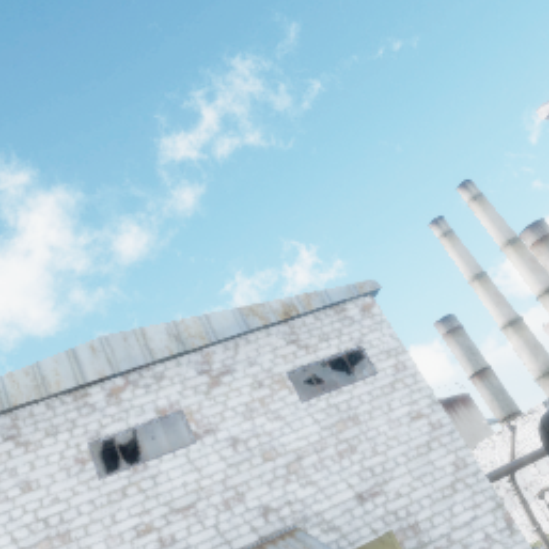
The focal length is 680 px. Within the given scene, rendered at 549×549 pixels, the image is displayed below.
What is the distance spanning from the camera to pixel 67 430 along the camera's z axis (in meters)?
18.8

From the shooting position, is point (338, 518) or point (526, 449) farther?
point (526, 449)

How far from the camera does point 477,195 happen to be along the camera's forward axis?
78.6m

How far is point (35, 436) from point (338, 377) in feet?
40.8

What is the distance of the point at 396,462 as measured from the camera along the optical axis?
21219 millimetres

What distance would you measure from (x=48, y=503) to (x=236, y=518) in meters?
5.00

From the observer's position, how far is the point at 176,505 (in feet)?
61.2

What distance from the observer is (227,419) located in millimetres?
20340

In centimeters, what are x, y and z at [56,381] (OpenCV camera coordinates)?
(-631, 298, 1909)

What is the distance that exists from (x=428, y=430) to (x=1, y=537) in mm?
12652

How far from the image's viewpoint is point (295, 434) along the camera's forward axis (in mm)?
20734

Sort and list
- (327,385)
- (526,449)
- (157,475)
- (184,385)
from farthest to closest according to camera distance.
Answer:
(526,449), (327,385), (184,385), (157,475)

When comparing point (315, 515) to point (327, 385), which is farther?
point (327, 385)

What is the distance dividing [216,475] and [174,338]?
163 inches

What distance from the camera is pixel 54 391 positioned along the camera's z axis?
62.0 ft

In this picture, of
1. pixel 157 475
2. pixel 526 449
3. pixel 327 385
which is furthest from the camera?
pixel 526 449

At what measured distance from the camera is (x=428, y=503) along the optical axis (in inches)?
821

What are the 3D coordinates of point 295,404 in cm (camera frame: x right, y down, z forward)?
(45, 383, 2124)

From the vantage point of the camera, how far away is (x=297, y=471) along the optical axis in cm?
2017

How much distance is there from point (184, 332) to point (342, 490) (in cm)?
637

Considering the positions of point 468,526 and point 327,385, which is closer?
point 468,526

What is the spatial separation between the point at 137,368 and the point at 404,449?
8306 millimetres

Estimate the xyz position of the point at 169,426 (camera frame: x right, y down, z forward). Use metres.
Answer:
(-4.31, 5.82, 26.97)
